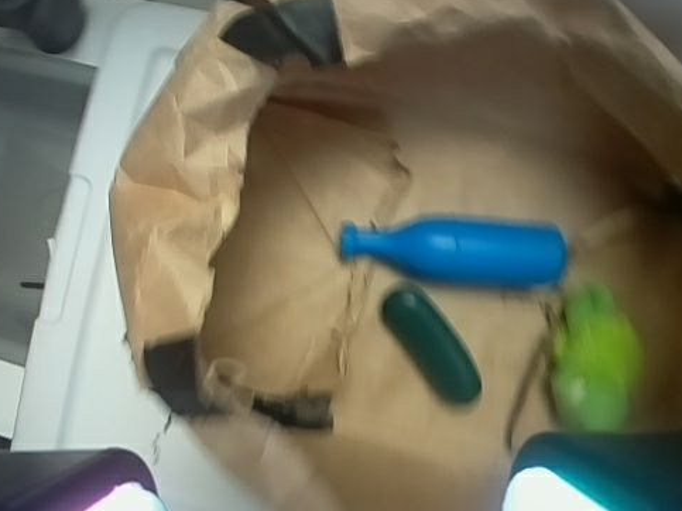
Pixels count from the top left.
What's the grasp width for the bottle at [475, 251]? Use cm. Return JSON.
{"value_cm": 3.2}
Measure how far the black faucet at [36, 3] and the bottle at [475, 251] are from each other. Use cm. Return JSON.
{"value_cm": 26.6}
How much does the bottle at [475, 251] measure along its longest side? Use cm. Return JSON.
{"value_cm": 11.0}
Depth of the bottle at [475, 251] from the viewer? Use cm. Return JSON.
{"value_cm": 22.5}
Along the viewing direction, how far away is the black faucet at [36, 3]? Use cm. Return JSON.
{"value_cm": 23.1}
